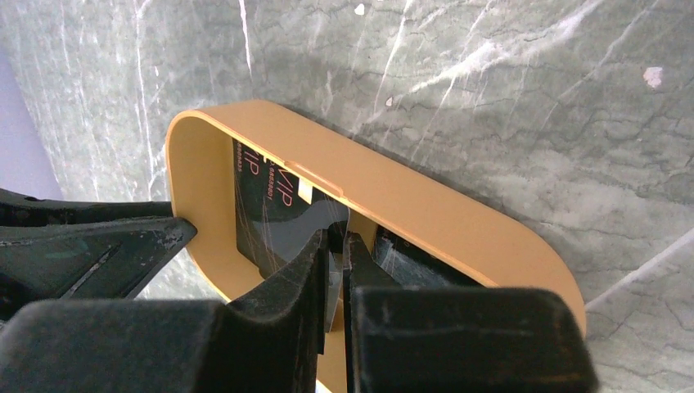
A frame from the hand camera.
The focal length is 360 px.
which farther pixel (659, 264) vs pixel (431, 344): pixel (659, 264)
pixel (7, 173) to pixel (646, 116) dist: 71.3cm
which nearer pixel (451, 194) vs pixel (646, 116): pixel (646, 116)
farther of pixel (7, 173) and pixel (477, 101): pixel (7, 173)
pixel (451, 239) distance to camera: 10.6cm
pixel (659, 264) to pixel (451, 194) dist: 6.3cm
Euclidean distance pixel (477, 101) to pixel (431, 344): 10.3cm
